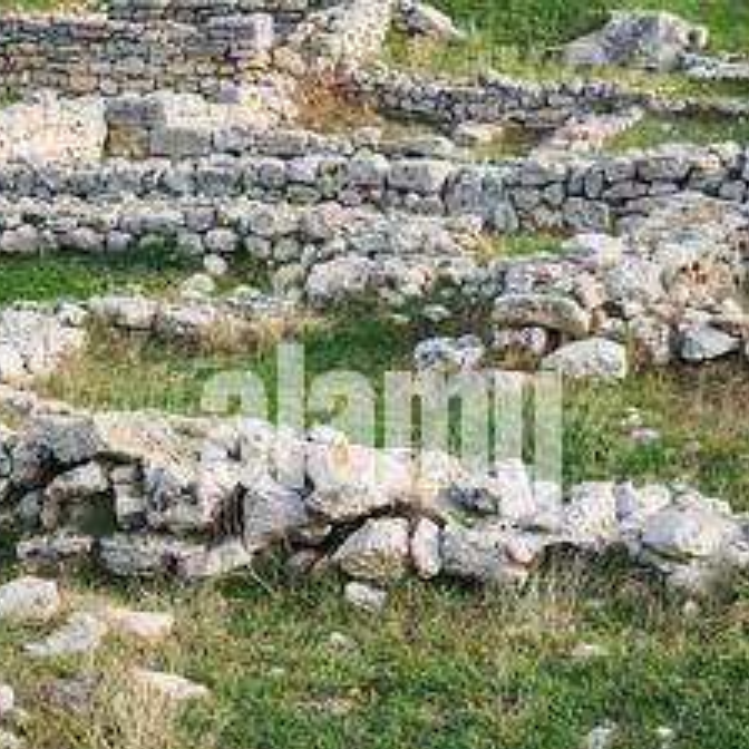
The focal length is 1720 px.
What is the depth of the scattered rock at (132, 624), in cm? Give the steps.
Edges: (99, 614), (174, 621)
Actual size ≈ 35.1 cm
Size in pixels = √((174 − 99)² + (621 − 614)²) = 75 px
Distance from the camera = focal length × actual size ÷ size in pixels = 1720 × 35.1 ÷ 75 = 805.0 cm
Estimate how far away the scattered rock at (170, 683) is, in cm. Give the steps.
Edges: (131, 672), (207, 698)
Actual size ≈ 34.2 cm
Size in pixels = √((207 − 131)² + (698 − 672)²) = 80 px
Distance from the camera = focal length × actual size ÷ size in pixels = 1720 × 34.2 ÷ 80 = 735.3 cm
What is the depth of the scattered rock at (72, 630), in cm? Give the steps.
Edges: (35, 655), (96, 613)
Actual size ≈ 33.6 cm
Size in pixels = √((96 − 35)² + (655 − 613)²) = 74 px
Distance from the camera = focal length × actual size ÷ size in pixels = 1720 × 33.6 ÷ 74 = 781.0 cm
